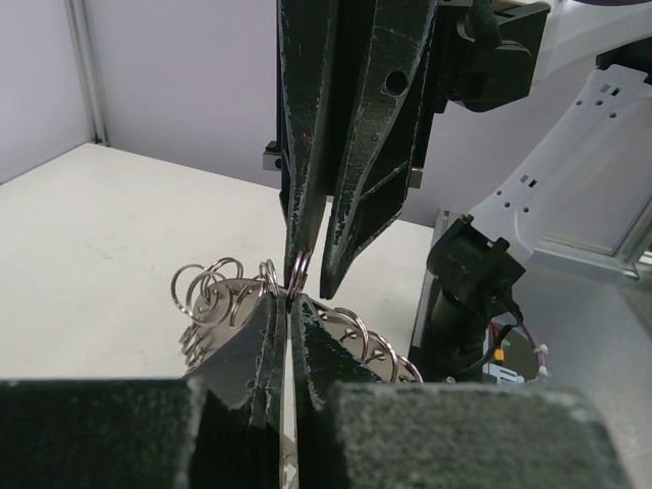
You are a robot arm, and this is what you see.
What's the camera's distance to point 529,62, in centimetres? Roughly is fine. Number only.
29
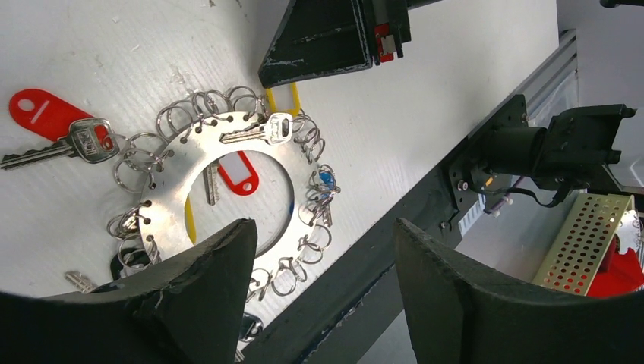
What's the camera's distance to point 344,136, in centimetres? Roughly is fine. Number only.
30
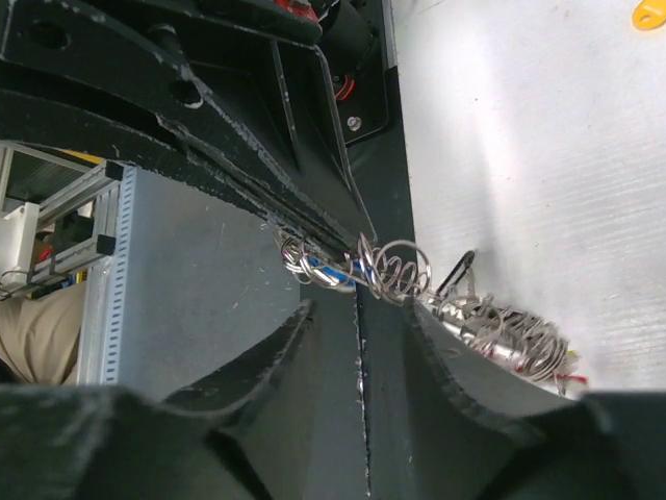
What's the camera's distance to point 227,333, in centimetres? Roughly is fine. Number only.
49
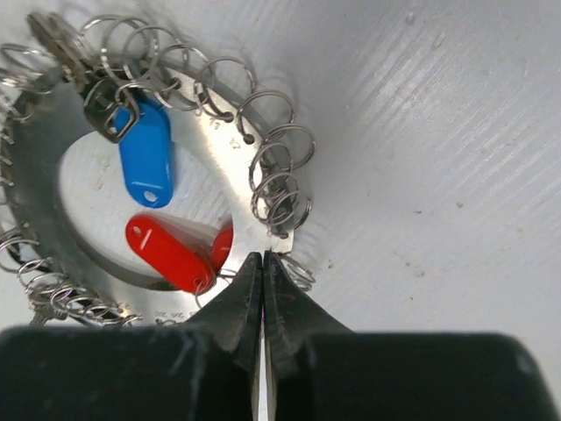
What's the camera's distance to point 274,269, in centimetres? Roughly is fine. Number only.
12
